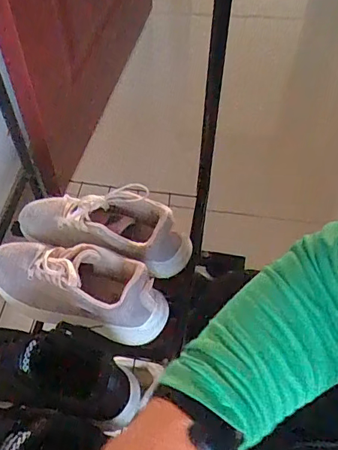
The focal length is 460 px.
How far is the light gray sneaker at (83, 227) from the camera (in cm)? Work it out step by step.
Edge pixels: (22, 208), (190, 257)
True size across the line of sight ~ 24.4 cm
Apparent size = sqrt((190 - 22)**2 + (257 - 208)**2) = 175 px
Depth = focal length * true size / apparent size = 460 * 24.4 / 175 = 64.1 cm
